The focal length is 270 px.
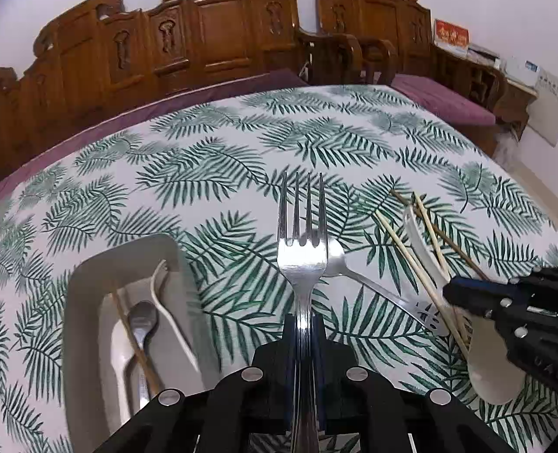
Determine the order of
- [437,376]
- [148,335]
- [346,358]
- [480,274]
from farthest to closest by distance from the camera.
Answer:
1. [480,274]
2. [148,335]
3. [437,376]
4. [346,358]

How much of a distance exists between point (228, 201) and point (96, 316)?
203mm

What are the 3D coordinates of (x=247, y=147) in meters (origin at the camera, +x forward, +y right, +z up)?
(0.412, -0.051, 0.125)

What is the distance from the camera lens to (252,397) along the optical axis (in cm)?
6.9

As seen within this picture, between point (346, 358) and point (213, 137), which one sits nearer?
point (346, 358)

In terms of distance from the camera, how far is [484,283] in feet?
0.44

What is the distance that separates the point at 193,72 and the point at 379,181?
1.08m

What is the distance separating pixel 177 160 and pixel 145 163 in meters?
0.06

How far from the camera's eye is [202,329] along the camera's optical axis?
0.20 metres

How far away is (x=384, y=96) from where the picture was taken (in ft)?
1.93

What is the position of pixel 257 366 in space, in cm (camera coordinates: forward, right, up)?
(8.3, -0.8, -4.7)

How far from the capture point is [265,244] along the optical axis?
274 millimetres

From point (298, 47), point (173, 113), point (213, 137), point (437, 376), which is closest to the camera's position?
point (437, 376)

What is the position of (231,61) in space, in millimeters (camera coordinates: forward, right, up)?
(1049, -230, 758)

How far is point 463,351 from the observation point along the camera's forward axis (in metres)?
0.17

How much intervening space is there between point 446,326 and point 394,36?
1.53 metres

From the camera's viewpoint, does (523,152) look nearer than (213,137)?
No

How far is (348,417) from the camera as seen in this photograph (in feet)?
0.19

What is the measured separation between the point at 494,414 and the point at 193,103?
44.88 inches

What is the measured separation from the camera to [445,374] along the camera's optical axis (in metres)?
0.17

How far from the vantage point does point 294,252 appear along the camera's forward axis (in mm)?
144

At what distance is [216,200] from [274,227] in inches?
3.42

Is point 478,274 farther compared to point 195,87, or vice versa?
point 195,87
